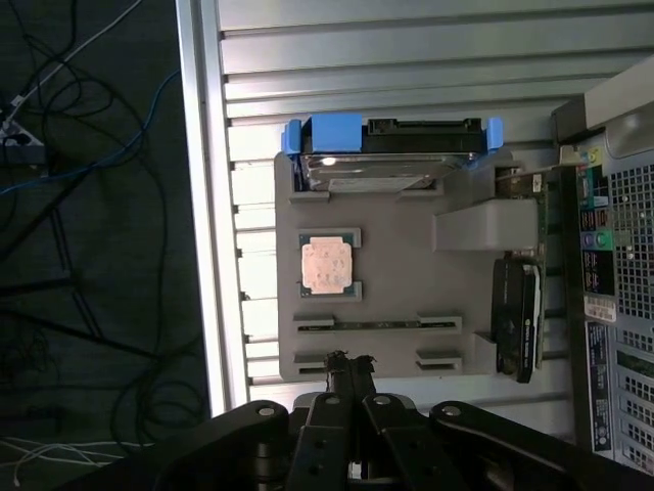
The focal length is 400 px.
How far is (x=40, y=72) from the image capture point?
116.2 cm

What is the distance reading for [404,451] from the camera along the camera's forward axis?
0.081 meters

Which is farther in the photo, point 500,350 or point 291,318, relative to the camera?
point 291,318

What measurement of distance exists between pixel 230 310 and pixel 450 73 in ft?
0.976

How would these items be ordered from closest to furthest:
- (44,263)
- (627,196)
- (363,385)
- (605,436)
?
(363,385), (627,196), (605,436), (44,263)

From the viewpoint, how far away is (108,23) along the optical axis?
45.65 inches

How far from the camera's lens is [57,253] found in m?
1.171

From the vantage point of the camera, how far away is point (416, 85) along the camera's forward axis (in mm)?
368

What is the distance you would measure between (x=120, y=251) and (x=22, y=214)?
0.307 m

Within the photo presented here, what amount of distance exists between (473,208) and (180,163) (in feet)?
3.505

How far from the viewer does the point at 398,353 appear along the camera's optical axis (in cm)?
36.5

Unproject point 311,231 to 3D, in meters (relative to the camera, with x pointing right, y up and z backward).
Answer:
(-0.013, 0.016, -0.351)

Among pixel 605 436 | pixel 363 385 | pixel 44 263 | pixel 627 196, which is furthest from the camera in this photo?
pixel 44 263

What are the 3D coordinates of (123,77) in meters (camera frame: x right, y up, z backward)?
(-0.590, 0.504, -1.160)

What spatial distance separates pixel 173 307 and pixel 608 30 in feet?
3.727

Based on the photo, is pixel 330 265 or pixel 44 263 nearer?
pixel 330 265

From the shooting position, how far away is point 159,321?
1176 mm

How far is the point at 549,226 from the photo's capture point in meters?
0.370

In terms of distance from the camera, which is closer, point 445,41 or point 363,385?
point 363,385

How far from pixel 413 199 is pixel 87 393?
1246mm

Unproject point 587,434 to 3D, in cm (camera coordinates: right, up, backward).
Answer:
(23.8, -16.7, -36.2)

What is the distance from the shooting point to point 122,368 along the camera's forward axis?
3.894 feet

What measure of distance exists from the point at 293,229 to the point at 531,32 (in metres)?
0.284
